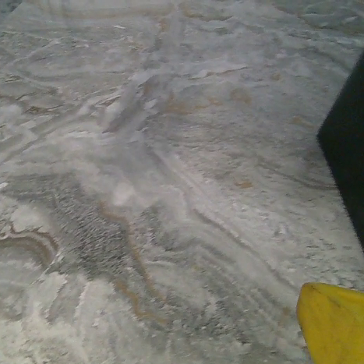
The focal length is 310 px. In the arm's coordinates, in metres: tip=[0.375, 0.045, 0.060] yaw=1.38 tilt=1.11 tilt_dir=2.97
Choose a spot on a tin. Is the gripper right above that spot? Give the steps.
Tin: pixel (359, 156)
Going straight down, the gripper lands at: (147, 335)
Gap right in the picture ≈ 0.102 m
Gap up in the picture ≈ 0.070 m
Picture right, in the arm's axes = (cos(yaw), sin(yaw)) = (cos(1.38), sin(1.38)) = (0.190, 0.982)
Picture up, in the arm's axes = (-sin(yaw), cos(yaw)) = (-0.982, 0.190)
Move = gap right × picture right + gap up × picture up = 0.102 × (0.190, 0.982) + 0.070 × (-0.982, 0.190) = (-0.049, 0.113) m
Target = tip + move = (0.375, 0.045) + (-0.049, 0.113) = (0.326, 0.158) m
Distance to move = √((-0.049)² + 0.113²) = 0.123 m
Lined up (within 0.02 m)? 0.123 ≥ 0.02, so no
